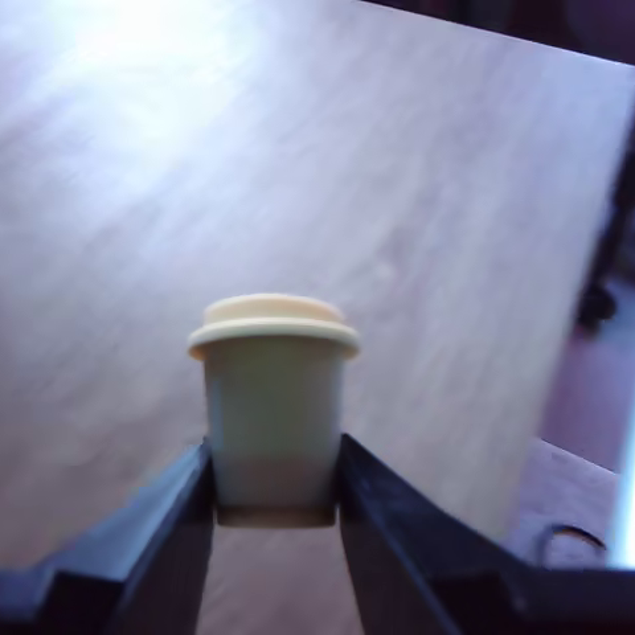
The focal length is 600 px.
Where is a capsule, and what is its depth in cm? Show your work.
Pixel: (274, 404)
Opposite edges: (273, 294), (273, 527)
Apparent size = 527 - 294 = 233 px
Real size ~ 4.4 cm
Depth = focal length * real size / apparent size = 600 * 4.4 / 233 = 11.3 cm
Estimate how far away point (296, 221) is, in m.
0.324
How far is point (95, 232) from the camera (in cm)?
32.0
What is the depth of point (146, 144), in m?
0.370
